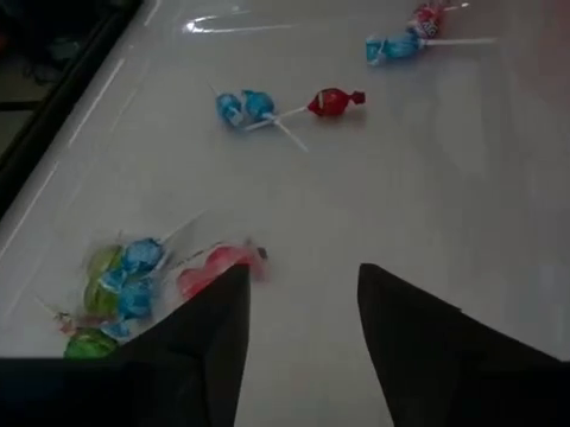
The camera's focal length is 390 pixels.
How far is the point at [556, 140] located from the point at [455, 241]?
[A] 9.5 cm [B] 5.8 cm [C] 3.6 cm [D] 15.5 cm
[A] 9.5 cm
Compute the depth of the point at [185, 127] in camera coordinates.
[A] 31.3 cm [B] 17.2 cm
[A] 31.3 cm
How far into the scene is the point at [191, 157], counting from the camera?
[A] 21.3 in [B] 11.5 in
[B] 11.5 in
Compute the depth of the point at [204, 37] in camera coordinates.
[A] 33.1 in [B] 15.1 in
[B] 15.1 in
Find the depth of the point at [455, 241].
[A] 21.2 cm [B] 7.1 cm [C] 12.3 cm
[A] 21.2 cm
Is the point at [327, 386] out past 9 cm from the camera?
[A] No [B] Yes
[B] Yes
